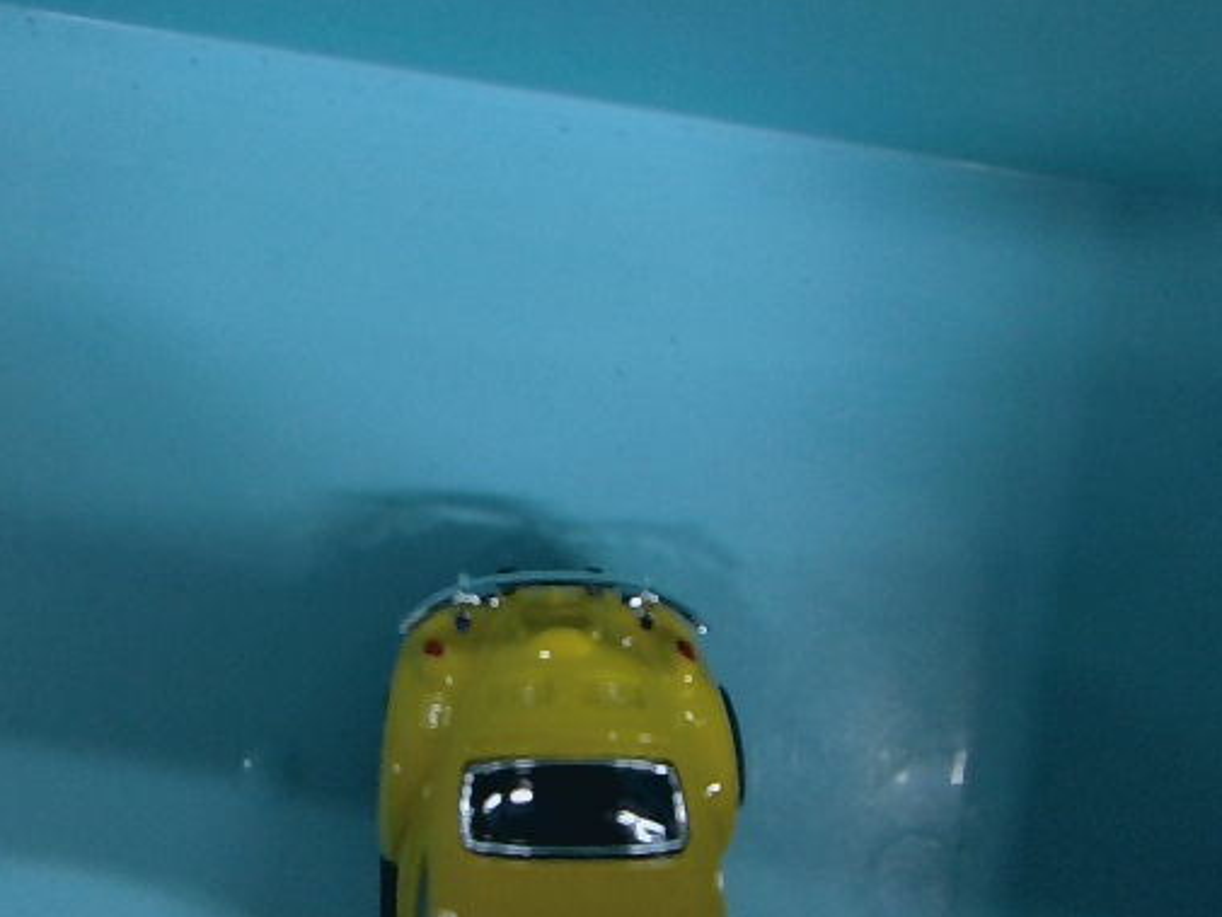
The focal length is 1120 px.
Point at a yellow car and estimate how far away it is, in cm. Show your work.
Position in the image: (562, 744)
Edges: (383, 765), (741, 765)
Span in the image = 741 - 383 = 358 px
Real span ≈ 4.1 cm
Depth = focal length × real span / span in the image = 1120 × 4.1 / 358 = 12.8 cm
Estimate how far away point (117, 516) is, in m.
0.17
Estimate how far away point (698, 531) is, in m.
0.17
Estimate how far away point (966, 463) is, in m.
0.17
